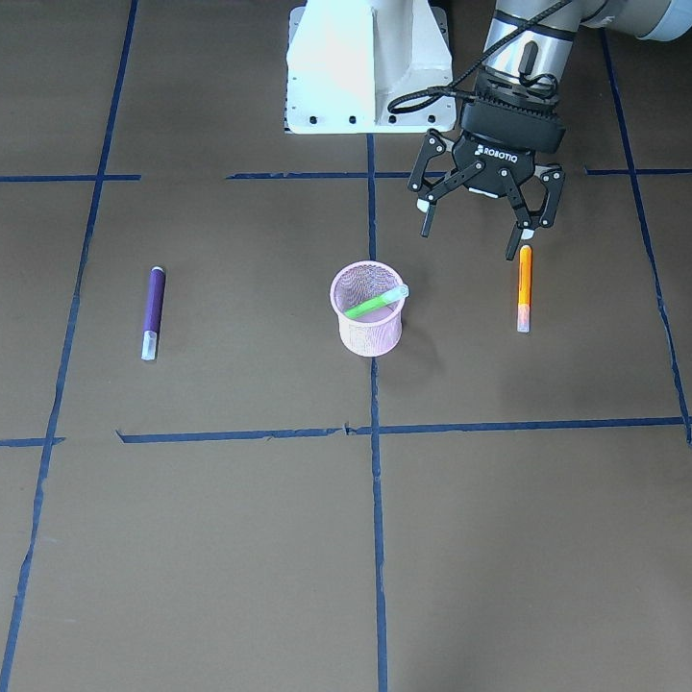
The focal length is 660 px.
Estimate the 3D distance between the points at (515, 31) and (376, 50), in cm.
44.0
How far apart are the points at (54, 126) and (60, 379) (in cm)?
42.0
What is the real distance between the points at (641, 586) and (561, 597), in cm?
9.7
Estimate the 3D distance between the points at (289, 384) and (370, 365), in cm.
10.7
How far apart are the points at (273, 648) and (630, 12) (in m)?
0.73
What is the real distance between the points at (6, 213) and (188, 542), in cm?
54.9
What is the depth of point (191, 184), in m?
0.97
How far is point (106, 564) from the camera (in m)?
0.76
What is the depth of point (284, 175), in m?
0.99
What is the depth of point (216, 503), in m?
0.79
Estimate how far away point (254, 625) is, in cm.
73.6
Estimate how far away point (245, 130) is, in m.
1.02
